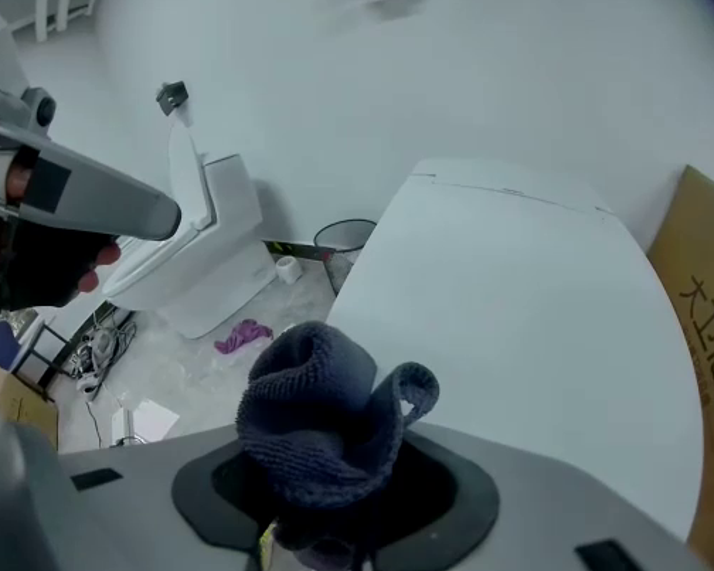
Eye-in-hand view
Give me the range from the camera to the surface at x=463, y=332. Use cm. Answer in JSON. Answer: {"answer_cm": 14.5}
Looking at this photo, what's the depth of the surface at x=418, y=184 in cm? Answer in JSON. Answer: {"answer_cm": 35.0}
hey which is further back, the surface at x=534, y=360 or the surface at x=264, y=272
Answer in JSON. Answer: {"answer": "surface at x=264, y=272"}
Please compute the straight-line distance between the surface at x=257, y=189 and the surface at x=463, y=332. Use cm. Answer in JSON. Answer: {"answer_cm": 113.2}
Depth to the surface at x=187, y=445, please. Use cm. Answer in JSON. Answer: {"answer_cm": 4.9}
